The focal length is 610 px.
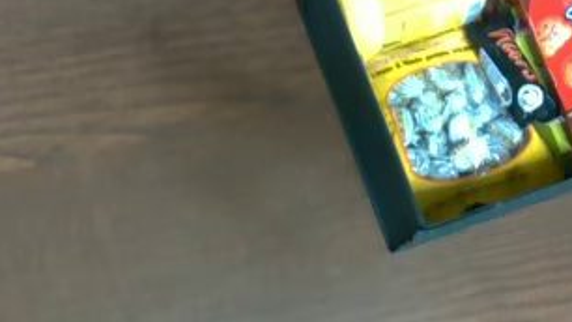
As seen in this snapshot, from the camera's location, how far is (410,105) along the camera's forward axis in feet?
1.253

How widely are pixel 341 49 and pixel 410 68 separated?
53 millimetres

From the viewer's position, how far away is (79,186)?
0.401 meters

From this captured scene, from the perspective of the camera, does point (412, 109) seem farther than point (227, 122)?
No

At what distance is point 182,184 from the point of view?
0.402m

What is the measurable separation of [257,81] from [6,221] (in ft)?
0.618

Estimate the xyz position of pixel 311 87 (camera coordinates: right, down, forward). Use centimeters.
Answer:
(1.7, -5.0, 42.0)

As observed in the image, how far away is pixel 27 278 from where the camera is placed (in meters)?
0.384

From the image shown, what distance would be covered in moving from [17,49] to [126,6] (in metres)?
0.079

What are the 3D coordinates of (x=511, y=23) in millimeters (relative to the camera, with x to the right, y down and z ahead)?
(142, -86, 386)

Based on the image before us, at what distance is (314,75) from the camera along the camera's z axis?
42.3 centimetres

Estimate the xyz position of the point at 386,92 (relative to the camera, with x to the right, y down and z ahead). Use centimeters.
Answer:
(6.3, -4.2, 38.5)

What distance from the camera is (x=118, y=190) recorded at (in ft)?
1.313

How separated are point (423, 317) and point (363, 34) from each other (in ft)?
0.588

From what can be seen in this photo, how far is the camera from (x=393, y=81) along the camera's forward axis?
38.7cm

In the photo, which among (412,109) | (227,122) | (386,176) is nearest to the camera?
(386,176)

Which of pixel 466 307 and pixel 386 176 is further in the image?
pixel 466 307

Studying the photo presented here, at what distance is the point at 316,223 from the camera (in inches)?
15.56

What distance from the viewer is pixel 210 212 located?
397 mm

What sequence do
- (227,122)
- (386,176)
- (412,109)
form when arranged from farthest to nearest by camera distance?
(227,122), (412,109), (386,176)

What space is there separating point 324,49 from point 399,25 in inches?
2.30

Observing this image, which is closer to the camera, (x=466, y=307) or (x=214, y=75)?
(x=466, y=307)

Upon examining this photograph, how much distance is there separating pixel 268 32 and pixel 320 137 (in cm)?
8.4
